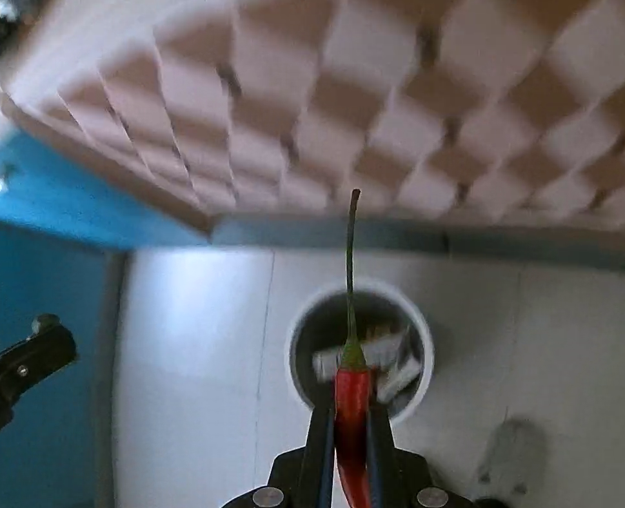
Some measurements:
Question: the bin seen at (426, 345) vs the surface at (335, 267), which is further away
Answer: surface at (335, 267)

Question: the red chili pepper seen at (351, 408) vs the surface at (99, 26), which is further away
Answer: surface at (99, 26)

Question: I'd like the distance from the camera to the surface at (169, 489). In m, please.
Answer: 0.986

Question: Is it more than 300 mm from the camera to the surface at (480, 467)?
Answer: Yes

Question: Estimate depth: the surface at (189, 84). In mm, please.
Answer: 226

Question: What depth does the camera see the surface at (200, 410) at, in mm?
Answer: 990

